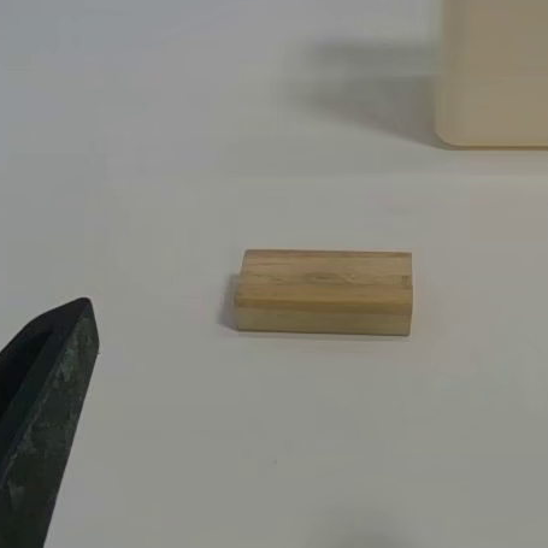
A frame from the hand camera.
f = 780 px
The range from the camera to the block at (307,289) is 27 cm.
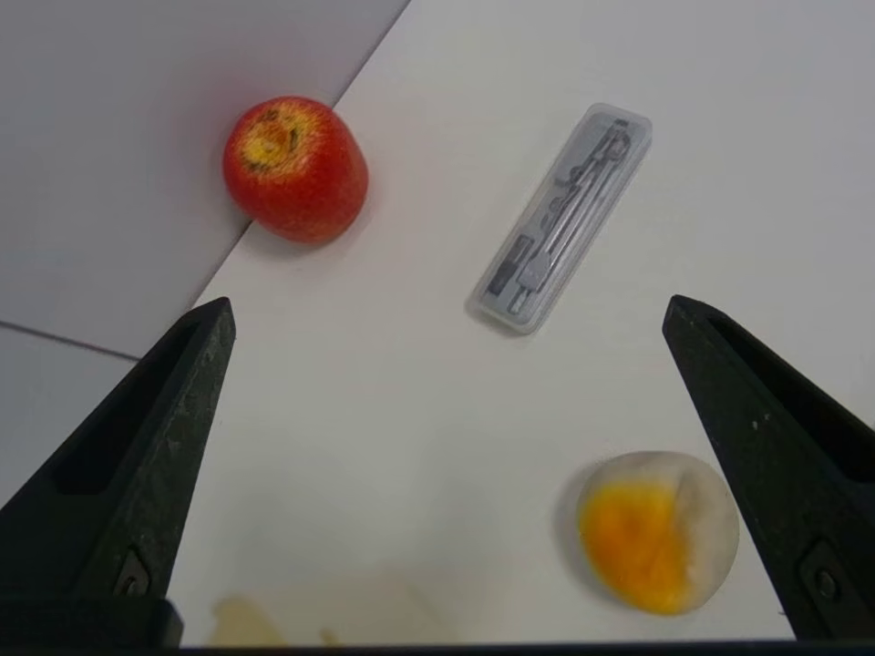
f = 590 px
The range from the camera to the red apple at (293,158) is 31 cm.
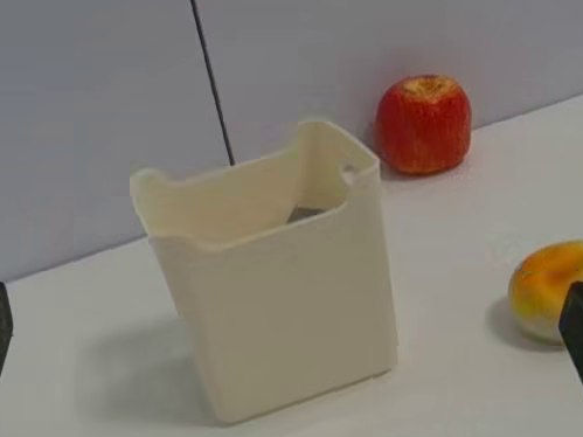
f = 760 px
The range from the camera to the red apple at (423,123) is 59 cm.
